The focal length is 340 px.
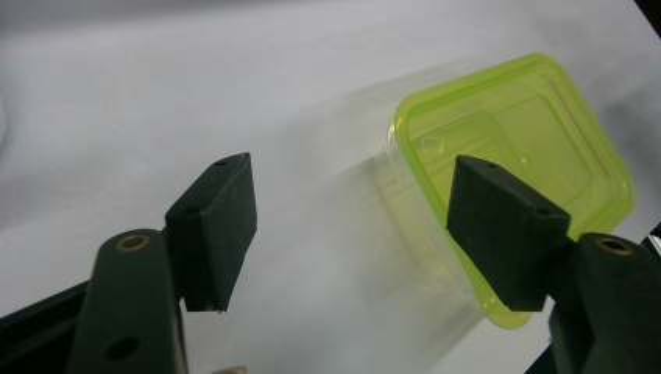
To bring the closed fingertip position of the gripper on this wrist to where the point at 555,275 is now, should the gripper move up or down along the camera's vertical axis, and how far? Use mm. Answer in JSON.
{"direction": "down", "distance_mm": 25}

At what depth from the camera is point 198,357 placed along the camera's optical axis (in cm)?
13.9

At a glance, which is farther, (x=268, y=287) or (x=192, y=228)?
(x=268, y=287)

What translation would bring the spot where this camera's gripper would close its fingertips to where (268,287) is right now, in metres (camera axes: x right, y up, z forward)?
(-0.034, -0.052, 0.051)

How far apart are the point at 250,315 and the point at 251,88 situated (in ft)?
0.39

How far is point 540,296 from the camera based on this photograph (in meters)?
0.08

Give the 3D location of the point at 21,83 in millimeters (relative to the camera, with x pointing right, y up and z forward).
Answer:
(-133, 45, 144)

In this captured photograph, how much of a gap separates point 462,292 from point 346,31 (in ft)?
0.59

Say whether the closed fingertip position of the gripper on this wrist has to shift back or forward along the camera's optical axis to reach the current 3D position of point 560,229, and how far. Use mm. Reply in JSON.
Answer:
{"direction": "back", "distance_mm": 32}

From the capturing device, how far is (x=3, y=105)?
0.14m

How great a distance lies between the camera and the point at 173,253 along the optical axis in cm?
7.2

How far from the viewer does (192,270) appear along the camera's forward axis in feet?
0.24

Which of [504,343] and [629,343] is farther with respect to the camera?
[504,343]

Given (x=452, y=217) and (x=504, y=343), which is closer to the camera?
(x=452, y=217)

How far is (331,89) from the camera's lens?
206mm

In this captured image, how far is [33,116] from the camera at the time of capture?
143 mm

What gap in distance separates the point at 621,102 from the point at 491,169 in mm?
349

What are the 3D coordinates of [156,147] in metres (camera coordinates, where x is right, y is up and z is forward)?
(-0.081, 0.019, 0.158)

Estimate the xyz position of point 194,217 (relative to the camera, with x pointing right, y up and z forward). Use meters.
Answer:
(-0.028, -0.006, 0.070)

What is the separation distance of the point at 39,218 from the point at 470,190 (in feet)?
0.53

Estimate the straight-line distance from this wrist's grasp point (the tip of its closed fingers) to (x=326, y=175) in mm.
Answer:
80

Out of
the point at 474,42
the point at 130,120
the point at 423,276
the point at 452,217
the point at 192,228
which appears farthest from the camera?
the point at 474,42

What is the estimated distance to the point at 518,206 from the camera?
81 millimetres

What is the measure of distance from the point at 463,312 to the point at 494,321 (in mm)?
54

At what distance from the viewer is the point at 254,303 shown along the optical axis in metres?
0.15

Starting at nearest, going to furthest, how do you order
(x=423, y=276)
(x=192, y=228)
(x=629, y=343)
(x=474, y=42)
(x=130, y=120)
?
(x=629, y=343), (x=192, y=228), (x=130, y=120), (x=423, y=276), (x=474, y=42)

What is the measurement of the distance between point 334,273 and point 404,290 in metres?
0.04
